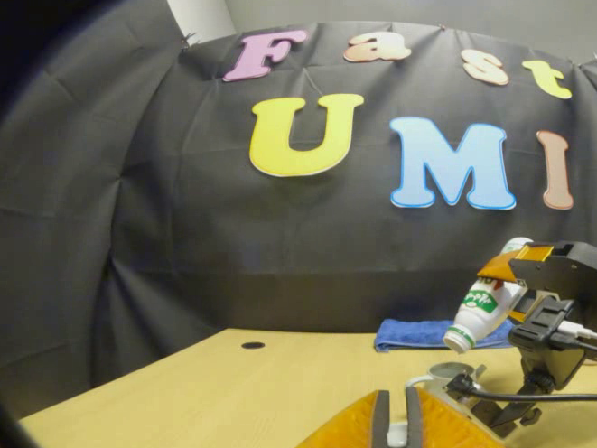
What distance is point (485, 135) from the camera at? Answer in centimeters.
roughly 76.3 centimeters
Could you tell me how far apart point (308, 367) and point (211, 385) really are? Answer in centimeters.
roughly 20.6 centimeters
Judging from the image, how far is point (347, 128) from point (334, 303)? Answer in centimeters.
roughly 59.9 centimeters
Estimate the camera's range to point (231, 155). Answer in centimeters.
roughly 89.4 centimeters
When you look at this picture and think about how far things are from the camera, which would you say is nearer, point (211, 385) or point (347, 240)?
point (211, 385)
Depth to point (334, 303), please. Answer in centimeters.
roughly 79.0 centimeters
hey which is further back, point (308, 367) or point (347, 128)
point (347, 128)
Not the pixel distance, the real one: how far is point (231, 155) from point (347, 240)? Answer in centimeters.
roughly 48.0 centimeters
